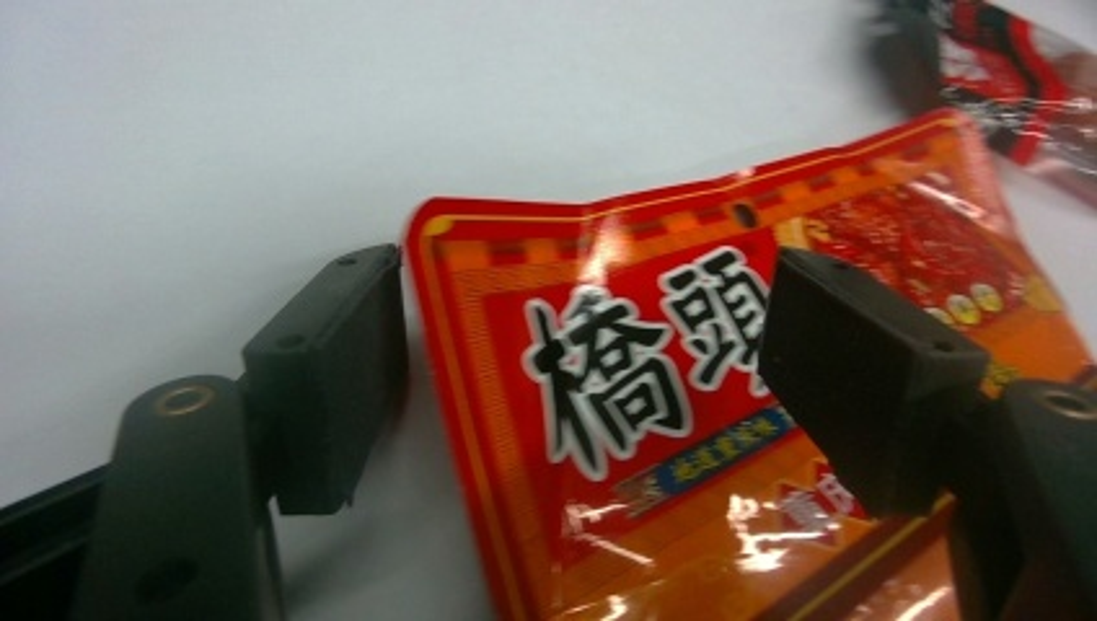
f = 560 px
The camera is ninety-nine millimetres above the table.
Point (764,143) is zero millimetres above the table.
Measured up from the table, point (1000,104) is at sixteen millimetres.
